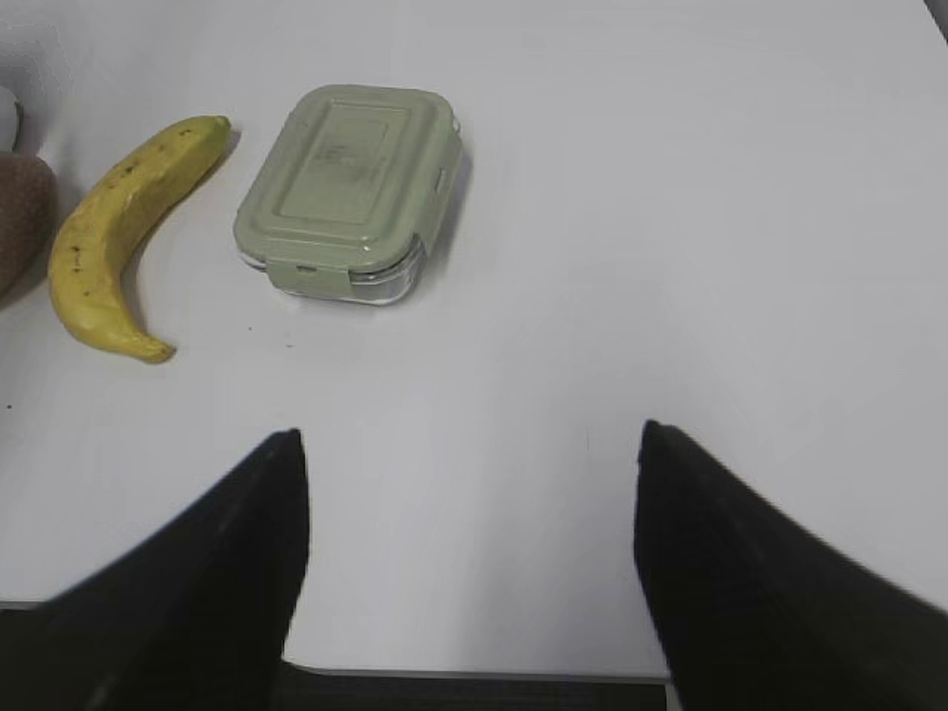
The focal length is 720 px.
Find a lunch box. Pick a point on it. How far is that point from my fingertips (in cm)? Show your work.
Where the fingertips would meet: pixel (470, 480), depth ≈ 12.1 cm
Lunch box: pixel (348, 193), depth ≈ 39.5 cm
Forward = object depth − fingertip depth = 39.5 − 12.1 = 27.4 cm
Right of the fingertips ≈ -6.9 cm
Down from the fingertips ≈ -9.9 cm
Straight-line distance = √(forward² + right² + down²) = √(27.4² + (-6.9)² + (-9.9)²) = 29.9 cm
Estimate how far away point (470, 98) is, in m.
0.53
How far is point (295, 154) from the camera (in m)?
0.41
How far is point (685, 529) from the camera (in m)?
0.10
